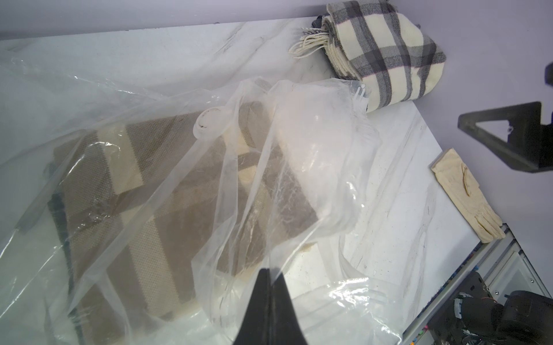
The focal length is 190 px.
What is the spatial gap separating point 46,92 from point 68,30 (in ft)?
0.41

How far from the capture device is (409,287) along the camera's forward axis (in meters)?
0.40

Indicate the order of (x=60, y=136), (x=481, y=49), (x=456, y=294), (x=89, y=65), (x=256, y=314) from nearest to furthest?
(x=256, y=314) < (x=60, y=136) < (x=89, y=65) < (x=456, y=294) < (x=481, y=49)

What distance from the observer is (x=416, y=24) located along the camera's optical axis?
59.9 centimetres

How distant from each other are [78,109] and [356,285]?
0.55m

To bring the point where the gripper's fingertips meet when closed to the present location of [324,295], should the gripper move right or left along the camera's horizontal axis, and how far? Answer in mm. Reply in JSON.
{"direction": "right", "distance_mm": 91}

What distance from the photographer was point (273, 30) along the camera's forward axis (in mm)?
476

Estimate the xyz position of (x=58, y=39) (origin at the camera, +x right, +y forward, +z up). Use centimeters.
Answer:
(-35.7, 32.0, 20.3)

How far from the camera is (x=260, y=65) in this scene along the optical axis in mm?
435

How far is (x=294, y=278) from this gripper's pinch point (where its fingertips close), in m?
0.27

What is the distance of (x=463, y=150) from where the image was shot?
579 millimetres

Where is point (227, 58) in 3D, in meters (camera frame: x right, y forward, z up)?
(-0.097, 0.412, 0.222)

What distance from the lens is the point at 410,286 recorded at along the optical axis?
40.1 cm

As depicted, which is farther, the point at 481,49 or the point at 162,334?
the point at 481,49

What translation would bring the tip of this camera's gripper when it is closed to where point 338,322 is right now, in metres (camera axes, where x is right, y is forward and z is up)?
(0.113, 0.239, -0.197)

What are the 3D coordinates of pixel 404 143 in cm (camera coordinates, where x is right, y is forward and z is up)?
(34.7, 51.3, 6.4)

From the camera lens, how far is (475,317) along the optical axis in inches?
14.55

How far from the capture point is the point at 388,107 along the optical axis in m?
0.53

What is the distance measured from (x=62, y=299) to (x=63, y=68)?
0.32 m

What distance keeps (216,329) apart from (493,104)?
2.613ft

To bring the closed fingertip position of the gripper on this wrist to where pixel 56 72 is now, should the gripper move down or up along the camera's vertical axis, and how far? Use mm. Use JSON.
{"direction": "up", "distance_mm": 195}

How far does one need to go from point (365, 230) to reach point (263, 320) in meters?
0.40

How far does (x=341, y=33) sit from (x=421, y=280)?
0.55 meters

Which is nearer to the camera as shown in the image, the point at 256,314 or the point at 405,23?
the point at 256,314

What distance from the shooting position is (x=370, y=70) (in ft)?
1.48

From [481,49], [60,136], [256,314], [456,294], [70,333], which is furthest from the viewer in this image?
[481,49]

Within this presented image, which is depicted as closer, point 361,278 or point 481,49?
point 361,278
